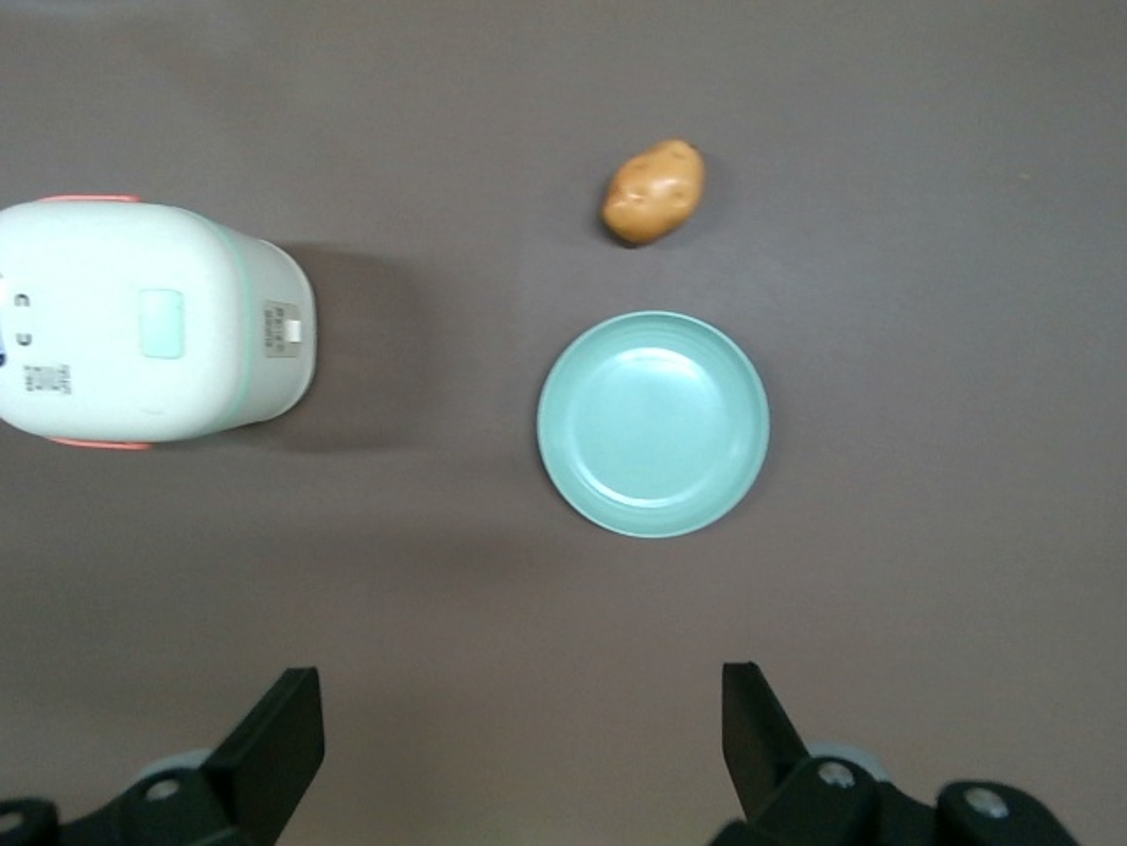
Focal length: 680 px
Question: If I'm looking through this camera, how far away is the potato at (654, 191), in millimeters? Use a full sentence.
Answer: The potato at (654, 191) appears at a camera distance of 545 mm.

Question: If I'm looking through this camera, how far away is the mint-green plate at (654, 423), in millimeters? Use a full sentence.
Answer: The mint-green plate at (654, 423) appears at a camera distance of 607 mm.

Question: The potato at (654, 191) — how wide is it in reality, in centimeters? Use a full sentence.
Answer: Width-wise, the potato at (654, 191) comes in at 6.5 cm.

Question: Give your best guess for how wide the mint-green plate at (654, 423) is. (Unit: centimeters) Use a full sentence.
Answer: Measured across, the mint-green plate at (654, 423) comes to 20.3 cm.

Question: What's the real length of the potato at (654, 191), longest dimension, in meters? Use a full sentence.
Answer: In real life, the potato at (654, 191) is about 0.093 m long.

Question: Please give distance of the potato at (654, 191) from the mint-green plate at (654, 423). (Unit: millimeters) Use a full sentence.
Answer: Between the potato at (654, 191) and the mint-green plate at (654, 423), the distance is 197 mm.

